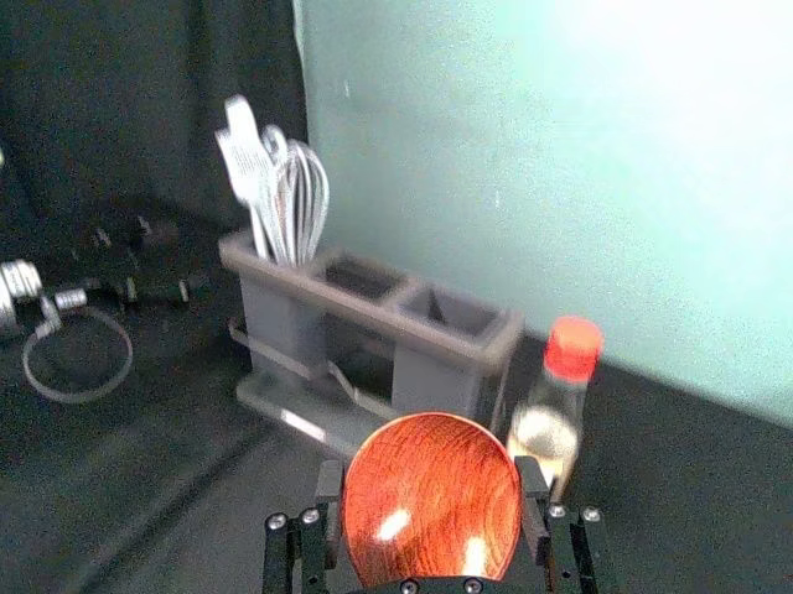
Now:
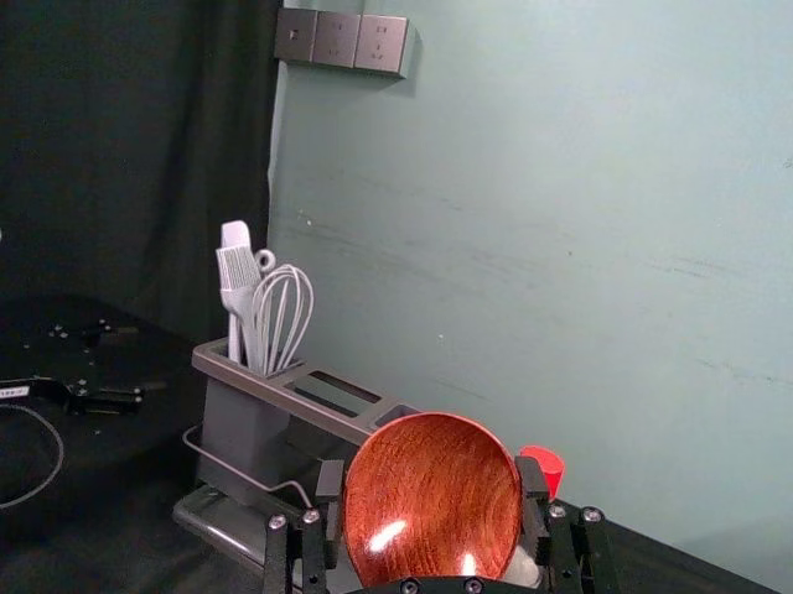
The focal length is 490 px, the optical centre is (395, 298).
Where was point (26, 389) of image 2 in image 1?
[83, 294]
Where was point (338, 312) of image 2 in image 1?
[388, 183]
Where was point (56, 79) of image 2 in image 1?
out of view
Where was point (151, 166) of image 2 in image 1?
[171, 46]
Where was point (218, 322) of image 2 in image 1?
hidden
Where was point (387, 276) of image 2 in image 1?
[434, 139]
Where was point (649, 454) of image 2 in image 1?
[727, 309]
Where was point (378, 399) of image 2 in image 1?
[407, 284]
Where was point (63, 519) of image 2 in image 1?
[144, 403]
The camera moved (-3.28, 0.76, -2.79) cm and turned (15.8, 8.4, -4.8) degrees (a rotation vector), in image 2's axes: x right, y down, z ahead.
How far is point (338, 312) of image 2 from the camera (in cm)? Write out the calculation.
In image 1: (388, 183)
Lens distortion: small
With the camera's turn undone = (388, 183) rotated by (-15.8, -8.4, 4.8) degrees = (320, 317)
Shift in x = 320 - 338 = -18 px
Pixels from centre = 320 - 395 = -75 px
Depth = (focal length × move right - pixels from centre × move ahead) / shift = (490 × (-3.28) - (-75) × (-2.79)) / (-18) = (-1607.2 - 209.25) / (-18) = -1816.45 / (-18) = 100.9 cm
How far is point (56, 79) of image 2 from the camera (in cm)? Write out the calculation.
In image 1: out of view, so can't triangulate
Estimated depth ≈ 71.8 cm
